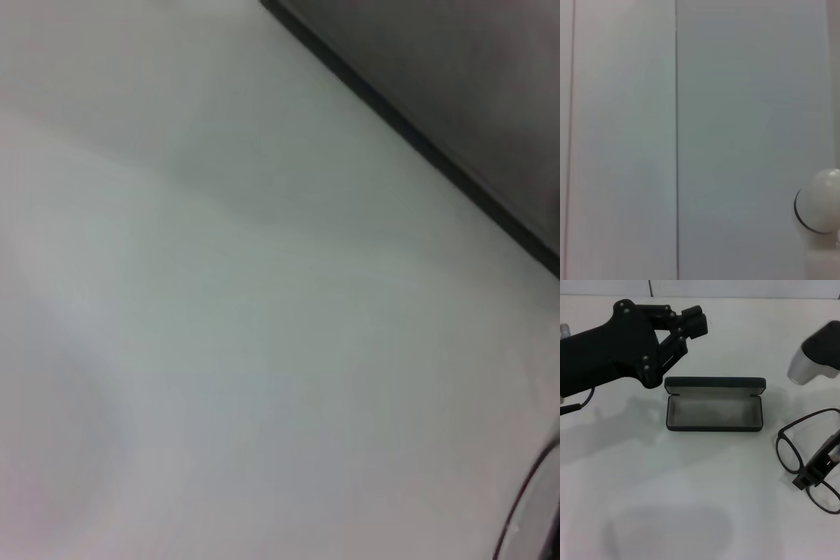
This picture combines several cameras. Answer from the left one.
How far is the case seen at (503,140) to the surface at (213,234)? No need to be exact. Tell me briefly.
Roughly 97 mm in a straight line.
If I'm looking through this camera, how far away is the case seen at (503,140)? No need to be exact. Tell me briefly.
I'd say 216 mm.
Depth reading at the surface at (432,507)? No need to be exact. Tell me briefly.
Close to 207 mm.
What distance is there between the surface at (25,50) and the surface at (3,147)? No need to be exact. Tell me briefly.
Just about 39 mm.
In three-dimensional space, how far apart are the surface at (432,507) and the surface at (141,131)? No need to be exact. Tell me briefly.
That's roughly 160 mm.
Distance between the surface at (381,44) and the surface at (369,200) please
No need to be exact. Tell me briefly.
Roughly 51 mm in a straight line.
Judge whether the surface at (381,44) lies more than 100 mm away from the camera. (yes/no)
Yes
